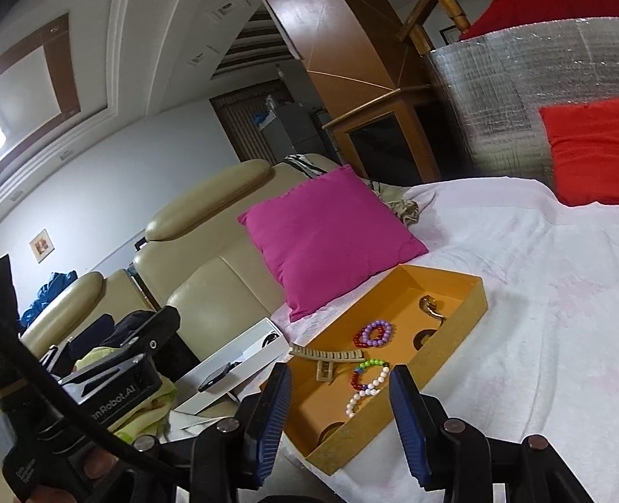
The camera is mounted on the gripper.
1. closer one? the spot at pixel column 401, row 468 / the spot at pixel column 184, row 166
spot at pixel column 401, row 468
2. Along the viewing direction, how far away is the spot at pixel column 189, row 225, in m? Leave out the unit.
0.900
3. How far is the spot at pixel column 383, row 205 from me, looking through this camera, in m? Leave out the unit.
0.796
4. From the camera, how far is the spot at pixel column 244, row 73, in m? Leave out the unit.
4.203
